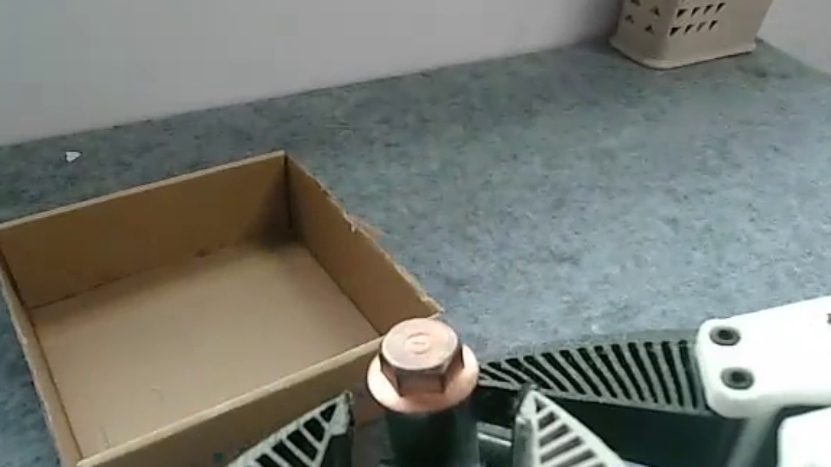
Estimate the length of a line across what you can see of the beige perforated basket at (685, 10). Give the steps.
True span ≈ 13.9 cm
Edge pixels: (620, 18), (765, 18)
Apparent span = 765 - 620 = 145 px
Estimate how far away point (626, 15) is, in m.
0.602
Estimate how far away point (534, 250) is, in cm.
39.6
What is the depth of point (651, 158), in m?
0.484
